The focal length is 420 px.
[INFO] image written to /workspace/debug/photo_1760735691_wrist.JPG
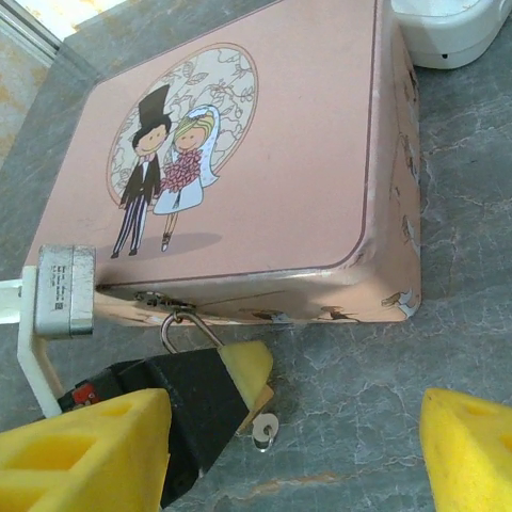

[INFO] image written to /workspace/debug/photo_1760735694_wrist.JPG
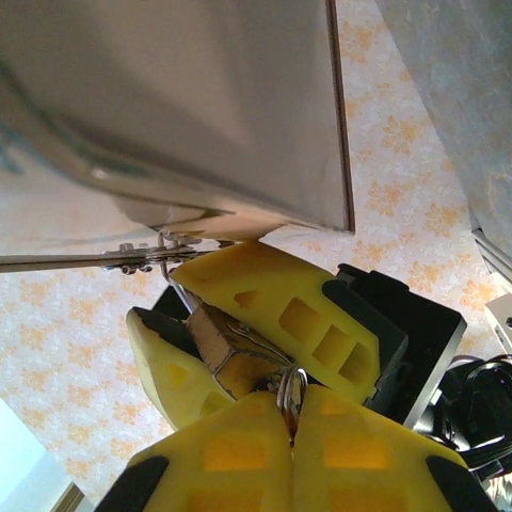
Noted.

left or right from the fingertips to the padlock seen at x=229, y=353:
Left
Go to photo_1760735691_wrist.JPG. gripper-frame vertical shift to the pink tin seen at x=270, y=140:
Up 3 cm
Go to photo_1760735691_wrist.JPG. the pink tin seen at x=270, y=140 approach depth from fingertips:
14 cm
